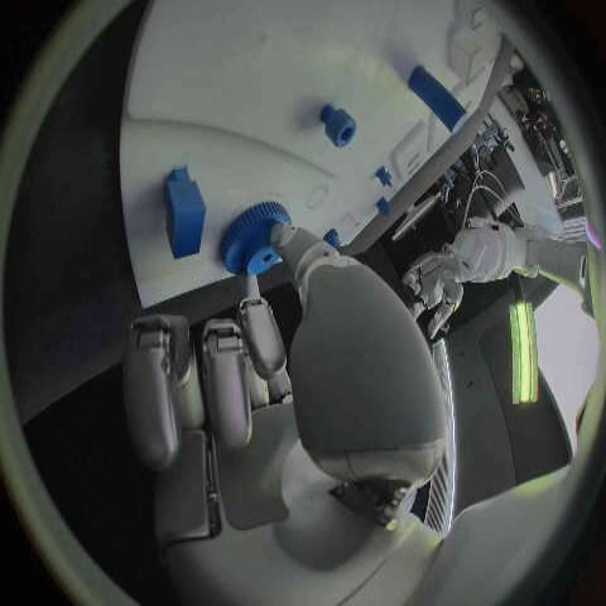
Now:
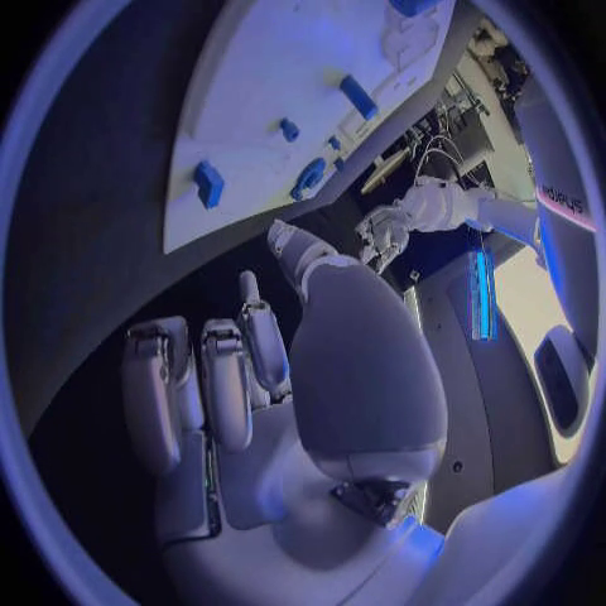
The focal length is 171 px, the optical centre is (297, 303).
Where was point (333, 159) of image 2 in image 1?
[377, 199]
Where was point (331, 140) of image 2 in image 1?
[379, 173]
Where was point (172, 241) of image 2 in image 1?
[151, 293]
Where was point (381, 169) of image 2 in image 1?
[413, 216]
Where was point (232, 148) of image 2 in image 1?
[232, 149]
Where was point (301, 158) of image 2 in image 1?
[341, 194]
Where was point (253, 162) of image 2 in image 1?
[272, 184]
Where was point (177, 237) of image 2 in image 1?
[158, 289]
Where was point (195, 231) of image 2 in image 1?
[186, 282]
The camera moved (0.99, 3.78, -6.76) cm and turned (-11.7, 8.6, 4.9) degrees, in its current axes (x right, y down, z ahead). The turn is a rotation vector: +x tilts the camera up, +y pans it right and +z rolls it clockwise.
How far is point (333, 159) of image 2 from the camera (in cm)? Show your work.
Match in image 1: (377, 199)
Lens distortion: too large to triangulate
Depth ≈ 30.1 cm
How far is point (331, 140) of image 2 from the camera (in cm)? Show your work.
Match in image 1: (379, 173)
Lens distortion: too large to triangulate
Depth ≈ 21.7 cm
